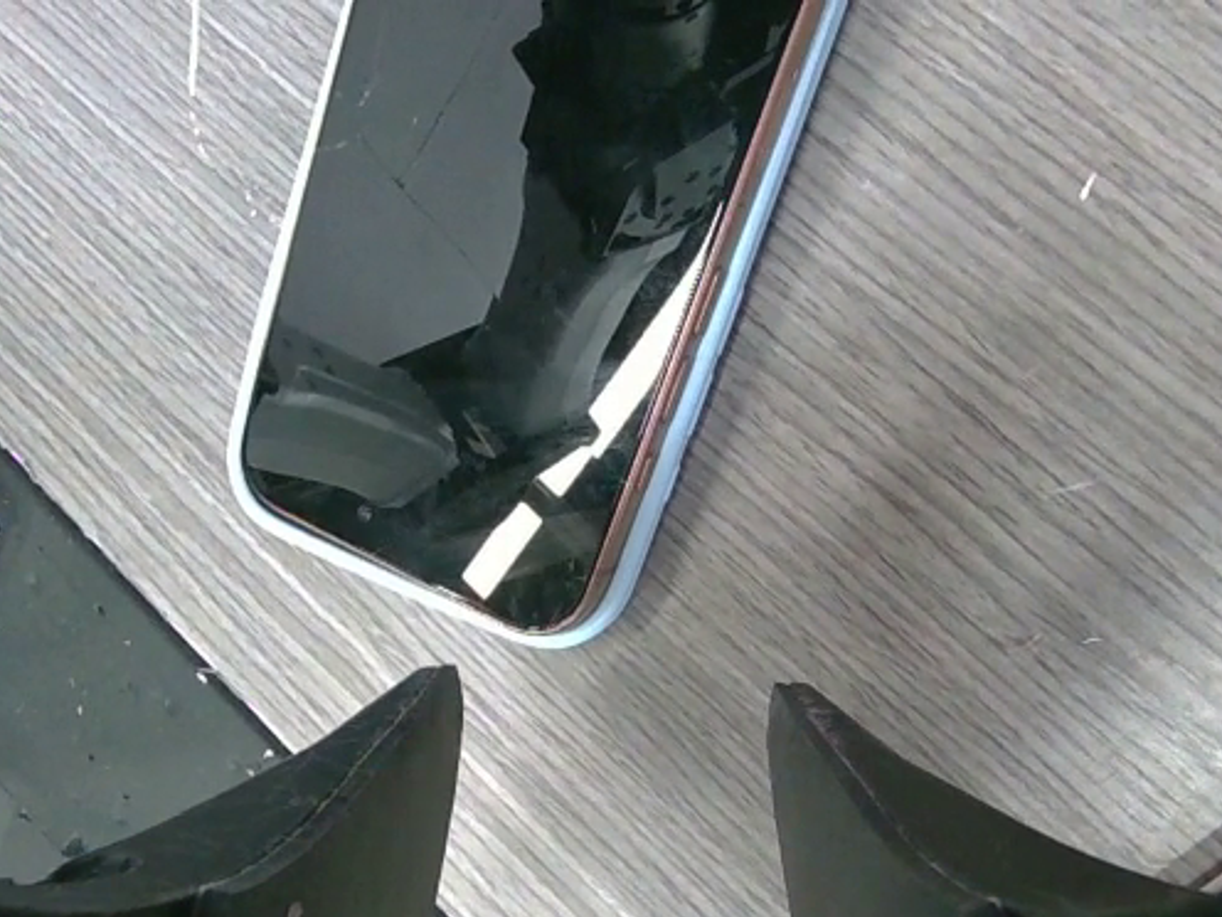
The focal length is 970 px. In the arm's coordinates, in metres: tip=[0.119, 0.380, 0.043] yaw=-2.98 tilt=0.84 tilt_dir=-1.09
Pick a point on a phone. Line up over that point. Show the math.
Phone: pixel (538, 183)
Spot straight below the gripper: (660, 678)
Offset right in the picture ~ -0.015 m
Offset up in the picture ~ 0.082 m
Picture right, in the arm's axes = (cos(yaw), sin(yaw)) = (cos(-2.98), sin(-2.98)) = (-0.987, -0.161)
Picture up, in the arm's axes = (-sin(yaw), cos(yaw)) = (0.161, -0.987)
Move = offset right * picture right + offset up * picture up = -0.015 * (-0.987, -0.161) + 0.082 * (0.161, -0.987) = (0.028, -0.079) m
Goal = tip + move = (0.119, 0.380) + (0.028, -0.079) = (0.147, 0.301) m
Distance to move = sqrt(0.028**2 + (-0.079)**2) = 0.084 m
Lined up to begin with (within 0.02 m)? 0.084 >= 0.02, so no
